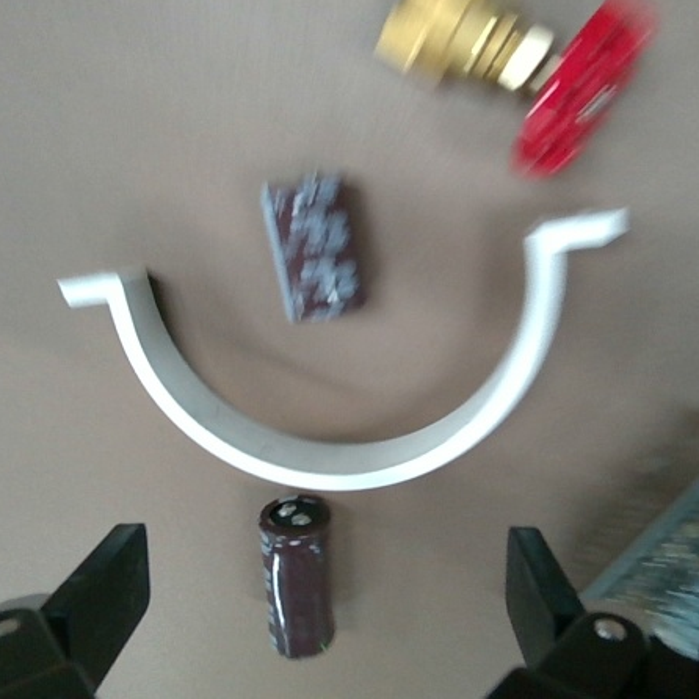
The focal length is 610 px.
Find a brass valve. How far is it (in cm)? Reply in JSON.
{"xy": [519, 47], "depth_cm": 17.4}
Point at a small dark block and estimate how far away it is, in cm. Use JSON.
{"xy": [315, 245], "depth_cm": 20.1}
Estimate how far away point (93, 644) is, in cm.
12.1
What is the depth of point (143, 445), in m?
0.269
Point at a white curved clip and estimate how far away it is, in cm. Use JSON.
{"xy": [329, 466], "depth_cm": 23.5}
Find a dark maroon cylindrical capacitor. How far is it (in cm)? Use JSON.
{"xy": [295, 574], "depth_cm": 24.5}
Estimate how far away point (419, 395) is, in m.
0.238
